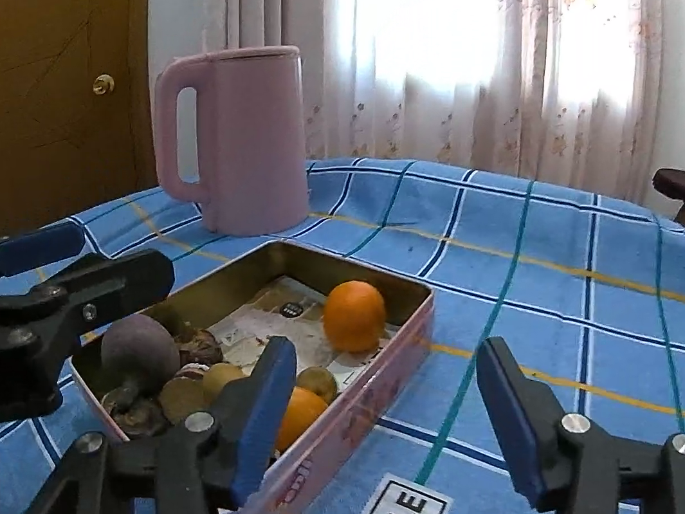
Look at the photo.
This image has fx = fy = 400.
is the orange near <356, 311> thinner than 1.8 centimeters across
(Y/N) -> N
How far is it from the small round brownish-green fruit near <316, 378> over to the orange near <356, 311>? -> 5.7 centimeters
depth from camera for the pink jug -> 42.9 centimeters
